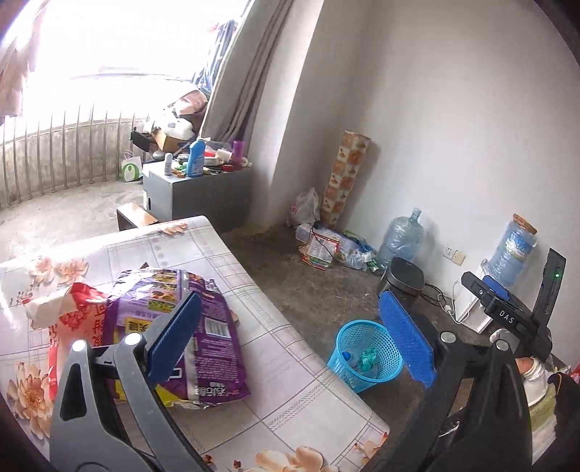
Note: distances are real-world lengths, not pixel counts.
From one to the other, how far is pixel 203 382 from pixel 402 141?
166.6 centimetres

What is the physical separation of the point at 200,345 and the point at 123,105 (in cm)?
227.5

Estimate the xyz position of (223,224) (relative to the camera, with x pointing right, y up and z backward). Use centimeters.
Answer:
(-42.4, 4.2, -132.6)

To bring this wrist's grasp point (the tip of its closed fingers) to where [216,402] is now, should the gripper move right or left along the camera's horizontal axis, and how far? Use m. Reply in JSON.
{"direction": "left", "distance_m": 0.079}

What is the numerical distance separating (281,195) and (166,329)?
1472 mm

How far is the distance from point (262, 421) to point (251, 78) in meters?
1.609

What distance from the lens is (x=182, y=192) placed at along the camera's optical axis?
0.954m

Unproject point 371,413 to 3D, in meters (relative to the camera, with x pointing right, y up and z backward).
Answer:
(0.107, -0.247, -0.213)

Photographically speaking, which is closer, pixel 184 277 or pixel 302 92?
pixel 184 277

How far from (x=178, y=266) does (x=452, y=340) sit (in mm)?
412

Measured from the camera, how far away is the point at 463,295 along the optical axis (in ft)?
3.920

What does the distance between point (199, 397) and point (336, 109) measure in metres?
1.772

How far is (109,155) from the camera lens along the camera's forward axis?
59.80 inches

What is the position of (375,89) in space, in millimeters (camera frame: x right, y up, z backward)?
(630, 1068, -1351)

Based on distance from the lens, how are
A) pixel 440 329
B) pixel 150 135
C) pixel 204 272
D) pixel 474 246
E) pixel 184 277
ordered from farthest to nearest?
pixel 150 135
pixel 474 246
pixel 440 329
pixel 204 272
pixel 184 277

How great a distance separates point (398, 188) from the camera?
4.794ft

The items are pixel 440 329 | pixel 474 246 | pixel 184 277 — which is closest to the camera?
pixel 184 277

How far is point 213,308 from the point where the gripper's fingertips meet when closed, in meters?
0.188

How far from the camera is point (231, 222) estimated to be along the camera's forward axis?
139.6 centimetres

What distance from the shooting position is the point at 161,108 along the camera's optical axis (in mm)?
1321

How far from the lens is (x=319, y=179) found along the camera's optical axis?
1.702m

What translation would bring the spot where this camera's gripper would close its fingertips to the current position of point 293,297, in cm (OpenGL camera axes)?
(0.6, -28.3, -92.1)

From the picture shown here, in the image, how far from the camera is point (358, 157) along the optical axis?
4.753 feet

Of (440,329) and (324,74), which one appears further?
(324,74)

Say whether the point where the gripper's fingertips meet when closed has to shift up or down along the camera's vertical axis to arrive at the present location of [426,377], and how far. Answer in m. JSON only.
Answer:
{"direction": "down", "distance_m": 0.018}

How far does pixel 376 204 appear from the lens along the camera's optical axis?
1.596 metres
